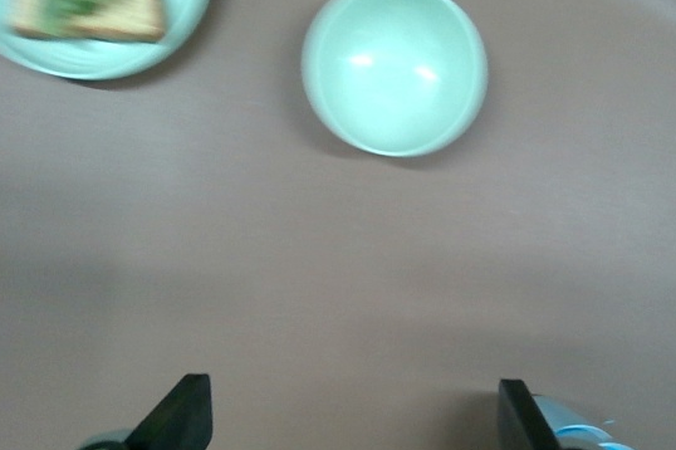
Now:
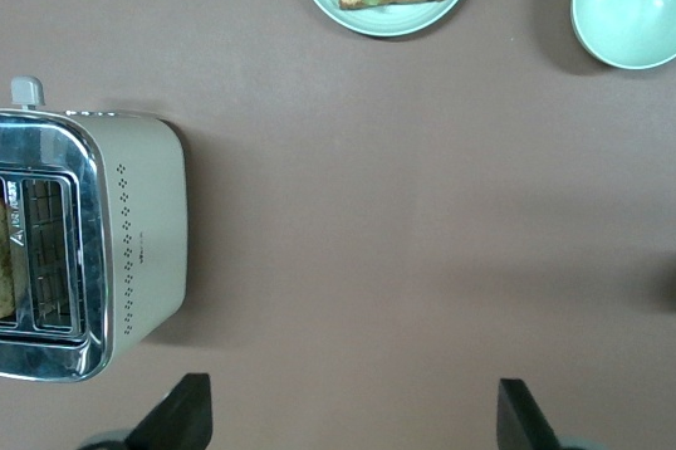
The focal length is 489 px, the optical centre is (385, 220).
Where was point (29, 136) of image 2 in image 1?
out of view
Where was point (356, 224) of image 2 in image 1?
[22, 332]
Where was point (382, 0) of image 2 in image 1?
[70, 31]
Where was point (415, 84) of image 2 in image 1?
[120, 147]
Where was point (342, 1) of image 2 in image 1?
[12, 25]
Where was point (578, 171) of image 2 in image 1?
[336, 279]
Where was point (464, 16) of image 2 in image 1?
[192, 67]
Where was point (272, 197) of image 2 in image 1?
out of view
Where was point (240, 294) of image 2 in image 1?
out of view
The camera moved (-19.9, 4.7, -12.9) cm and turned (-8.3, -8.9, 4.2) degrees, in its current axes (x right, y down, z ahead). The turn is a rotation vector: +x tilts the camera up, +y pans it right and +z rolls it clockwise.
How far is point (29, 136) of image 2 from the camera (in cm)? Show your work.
Match in image 1: out of view, so can't triangulate
Depth: about 41.8 cm
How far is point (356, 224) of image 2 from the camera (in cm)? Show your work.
Match in image 1: (22, 332)
Lens distortion: small
Without the rotation = (22, 332) rotated by (8.3, 8.9, -4.2) degrees = (141, 273)
Parallax in x = 141 - 356 = -215 px
Pixels from centre = 141 - 385 = -244 px
Depth = (focal length * move right - pixels from centre * move ahead) / parallax = (489 * (-19.9) - (-244) * (-12.9)) / (-215) = (-9731.1 - 3147.6) / (-215) = -12878.7 / (-215) = 59.9 cm
